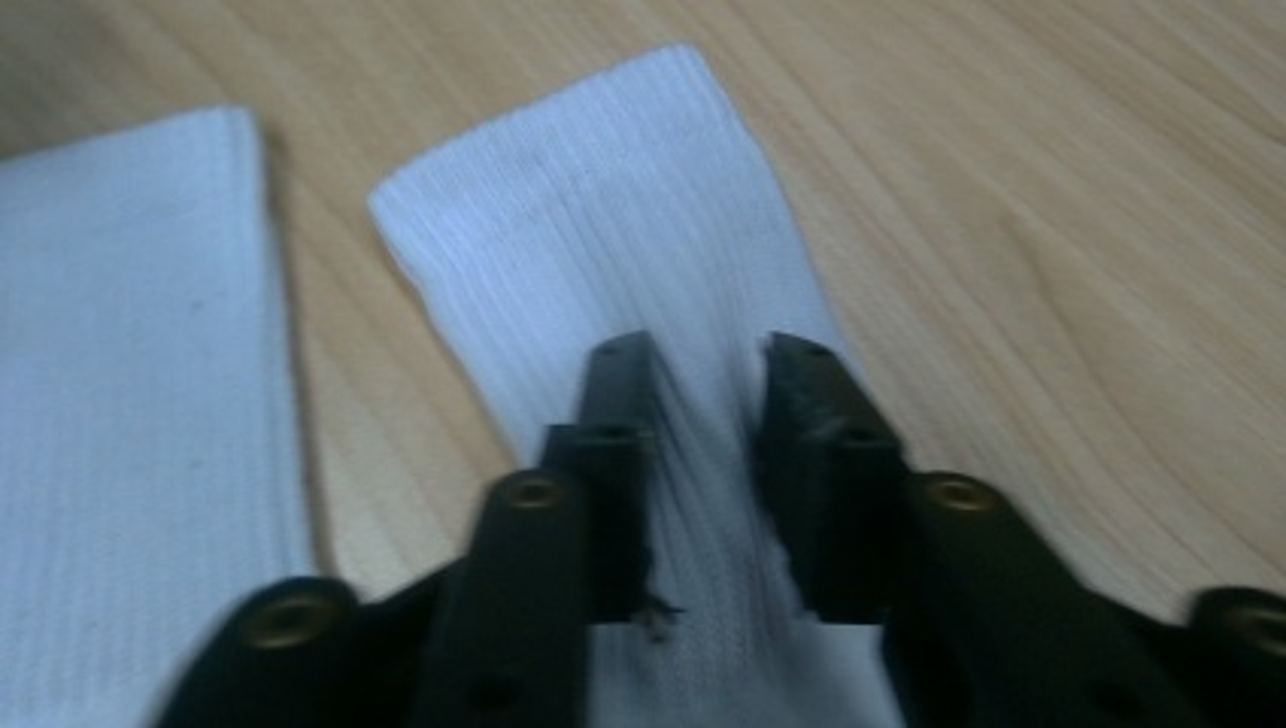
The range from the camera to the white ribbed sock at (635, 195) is 121 mm.
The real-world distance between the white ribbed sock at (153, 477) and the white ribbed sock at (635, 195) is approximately 94 mm.
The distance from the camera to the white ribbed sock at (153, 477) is 107 mm.
